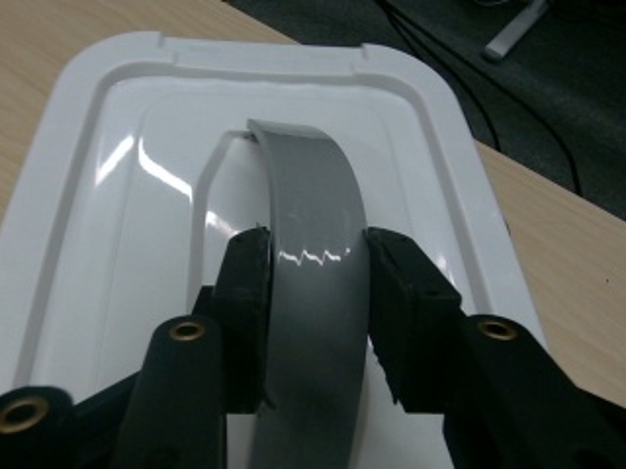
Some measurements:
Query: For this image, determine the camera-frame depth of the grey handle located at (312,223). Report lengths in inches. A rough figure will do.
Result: 4 in.
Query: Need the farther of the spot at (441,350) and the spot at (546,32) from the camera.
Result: The spot at (546,32).
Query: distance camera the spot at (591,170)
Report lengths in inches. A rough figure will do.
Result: 51 in.
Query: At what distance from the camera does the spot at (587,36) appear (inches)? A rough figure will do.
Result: 66 in.
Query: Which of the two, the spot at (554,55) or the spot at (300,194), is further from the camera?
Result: The spot at (554,55).
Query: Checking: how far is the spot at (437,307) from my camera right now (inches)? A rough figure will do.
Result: 3 in.
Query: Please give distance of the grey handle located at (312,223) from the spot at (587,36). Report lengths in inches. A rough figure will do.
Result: 79 in.
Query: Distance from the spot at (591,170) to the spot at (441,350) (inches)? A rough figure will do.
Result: 58 in.
